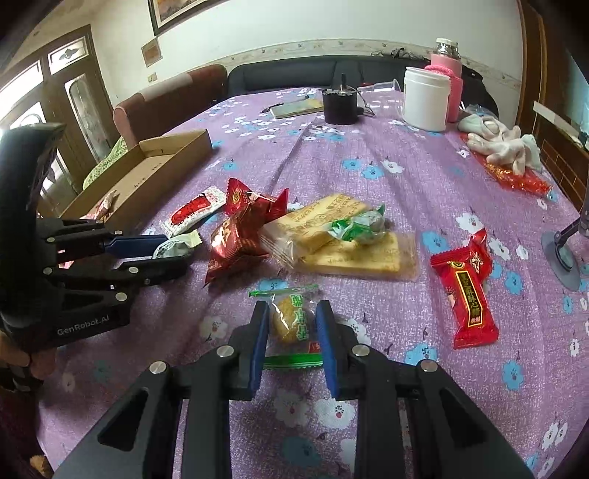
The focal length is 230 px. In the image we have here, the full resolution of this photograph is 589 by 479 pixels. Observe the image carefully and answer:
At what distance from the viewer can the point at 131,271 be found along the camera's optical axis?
4.60 inches

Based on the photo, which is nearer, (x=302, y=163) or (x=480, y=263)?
(x=480, y=263)

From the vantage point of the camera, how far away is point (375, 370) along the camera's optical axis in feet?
0.216

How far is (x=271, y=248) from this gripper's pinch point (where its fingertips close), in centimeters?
4.1

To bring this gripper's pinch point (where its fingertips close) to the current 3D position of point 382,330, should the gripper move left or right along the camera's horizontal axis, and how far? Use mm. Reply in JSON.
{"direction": "right", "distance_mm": 51}

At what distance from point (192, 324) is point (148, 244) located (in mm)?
81

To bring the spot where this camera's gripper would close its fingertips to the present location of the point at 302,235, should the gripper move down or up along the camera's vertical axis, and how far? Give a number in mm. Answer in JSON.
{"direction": "up", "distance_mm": 44}

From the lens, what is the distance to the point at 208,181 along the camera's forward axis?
0.809ft

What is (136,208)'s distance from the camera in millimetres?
212

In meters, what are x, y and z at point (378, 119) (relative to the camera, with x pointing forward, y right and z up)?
(0.325, 0.148, 0.220)

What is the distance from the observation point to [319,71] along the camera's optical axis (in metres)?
1.087

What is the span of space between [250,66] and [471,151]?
1644 millimetres

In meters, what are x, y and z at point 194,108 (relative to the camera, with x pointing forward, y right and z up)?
(1.295, -0.711, 1.000)

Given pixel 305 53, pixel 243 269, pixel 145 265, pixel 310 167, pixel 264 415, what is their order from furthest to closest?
pixel 305 53
pixel 310 167
pixel 243 269
pixel 145 265
pixel 264 415

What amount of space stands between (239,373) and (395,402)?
0.177 feet

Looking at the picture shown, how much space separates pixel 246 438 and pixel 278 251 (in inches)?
4.45

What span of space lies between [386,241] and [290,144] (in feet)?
0.652

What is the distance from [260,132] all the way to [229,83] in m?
1.475

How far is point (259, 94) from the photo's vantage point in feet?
1.952

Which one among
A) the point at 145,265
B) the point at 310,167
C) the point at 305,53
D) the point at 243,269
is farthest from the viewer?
the point at 305,53

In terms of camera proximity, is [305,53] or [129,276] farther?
[305,53]

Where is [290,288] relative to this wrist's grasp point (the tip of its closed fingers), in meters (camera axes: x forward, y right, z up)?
(0.014, -0.002, 0.011)

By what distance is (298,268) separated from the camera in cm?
15.1

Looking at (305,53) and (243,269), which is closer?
(243,269)

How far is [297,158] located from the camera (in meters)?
0.253

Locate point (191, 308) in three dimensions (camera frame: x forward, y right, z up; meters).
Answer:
(0.143, -0.071, -0.043)

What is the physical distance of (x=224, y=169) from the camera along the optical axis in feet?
0.856
